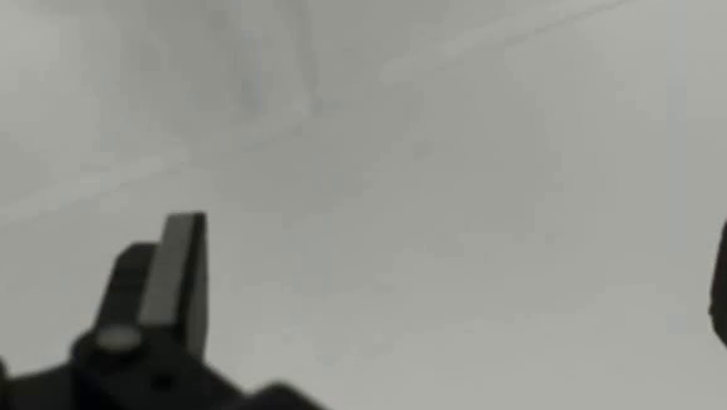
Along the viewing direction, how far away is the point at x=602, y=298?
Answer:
0.490 m.
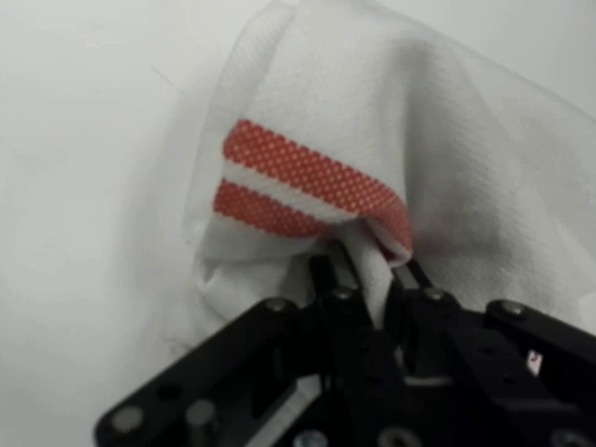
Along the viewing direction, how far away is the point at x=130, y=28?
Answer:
0.194 m.
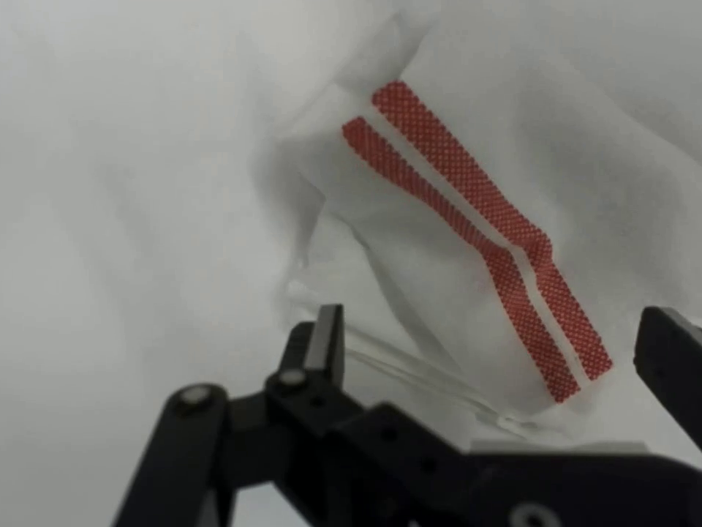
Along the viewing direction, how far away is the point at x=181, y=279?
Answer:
0.244 m.
